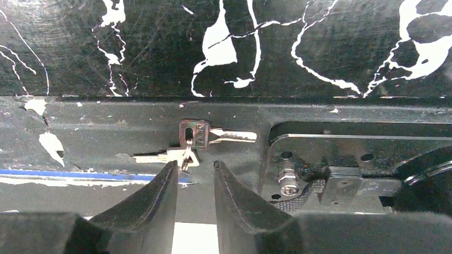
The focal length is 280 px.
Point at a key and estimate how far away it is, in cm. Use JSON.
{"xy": [195, 129], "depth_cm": 14.4}
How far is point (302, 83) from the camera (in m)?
0.118
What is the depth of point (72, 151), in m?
0.168
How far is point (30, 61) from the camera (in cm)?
12.3
